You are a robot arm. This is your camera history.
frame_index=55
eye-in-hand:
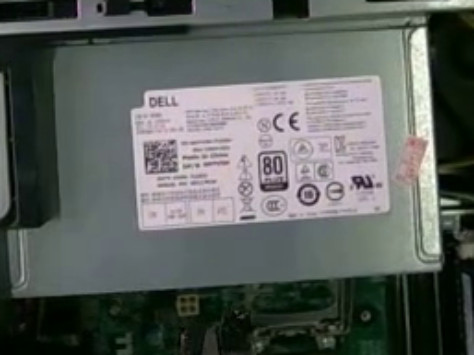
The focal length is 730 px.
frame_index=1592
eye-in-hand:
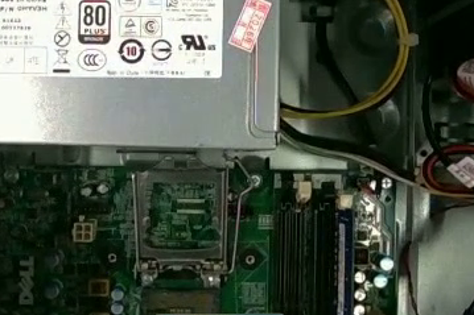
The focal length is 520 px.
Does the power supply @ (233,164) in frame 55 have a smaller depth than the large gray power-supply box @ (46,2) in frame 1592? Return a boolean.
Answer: false
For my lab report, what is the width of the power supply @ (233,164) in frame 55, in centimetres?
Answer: about 7.7 cm
